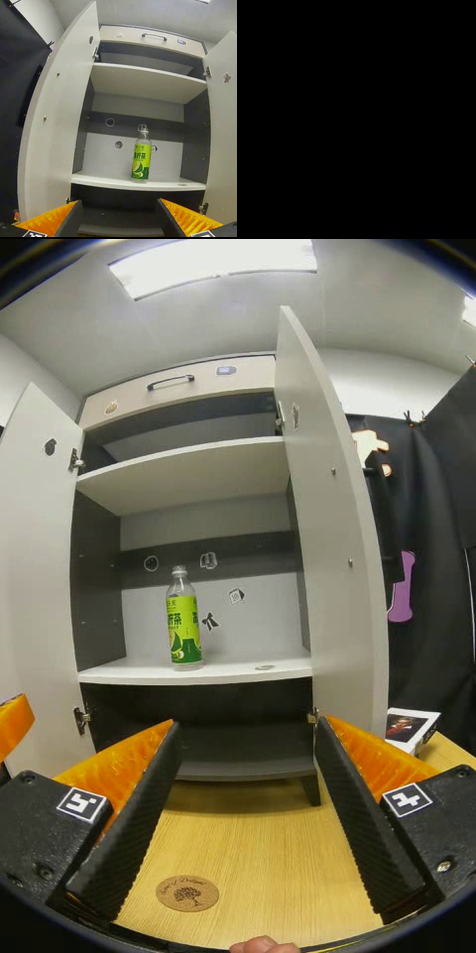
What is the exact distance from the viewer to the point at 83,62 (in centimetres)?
40.3

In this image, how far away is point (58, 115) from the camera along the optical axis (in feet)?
0.901

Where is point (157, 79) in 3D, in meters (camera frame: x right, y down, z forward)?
(0.154, -0.184, 0.576)

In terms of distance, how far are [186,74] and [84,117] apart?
58.2 cm

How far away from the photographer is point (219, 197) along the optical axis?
32.0cm

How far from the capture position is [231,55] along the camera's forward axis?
364 millimetres

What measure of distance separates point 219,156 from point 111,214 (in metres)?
0.506

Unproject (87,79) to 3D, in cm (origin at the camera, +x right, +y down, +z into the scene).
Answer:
(-10.3, -14.8, 47.5)

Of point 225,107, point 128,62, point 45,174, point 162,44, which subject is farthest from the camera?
point 128,62

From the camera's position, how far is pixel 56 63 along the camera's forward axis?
23.0 centimetres

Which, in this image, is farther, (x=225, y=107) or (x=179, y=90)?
(x=179, y=90)

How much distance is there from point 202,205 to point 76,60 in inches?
25.18

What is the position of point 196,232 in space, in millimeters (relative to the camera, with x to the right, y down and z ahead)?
(54, 86, 63)

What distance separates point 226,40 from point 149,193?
0.820 m

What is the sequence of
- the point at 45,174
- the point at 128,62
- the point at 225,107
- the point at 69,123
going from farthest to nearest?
the point at 128,62
the point at 225,107
the point at 69,123
the point at 45,174

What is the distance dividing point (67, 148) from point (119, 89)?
45.8 cm

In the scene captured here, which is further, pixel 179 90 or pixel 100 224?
pixel 179 90

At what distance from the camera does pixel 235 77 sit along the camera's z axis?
1.152ft

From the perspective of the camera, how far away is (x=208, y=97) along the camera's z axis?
1.714ft

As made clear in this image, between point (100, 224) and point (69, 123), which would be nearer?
point (69, 123)

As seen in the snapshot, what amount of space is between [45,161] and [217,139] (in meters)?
0.500

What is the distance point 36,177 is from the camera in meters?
0.181

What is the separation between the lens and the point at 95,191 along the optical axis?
0.614 meters
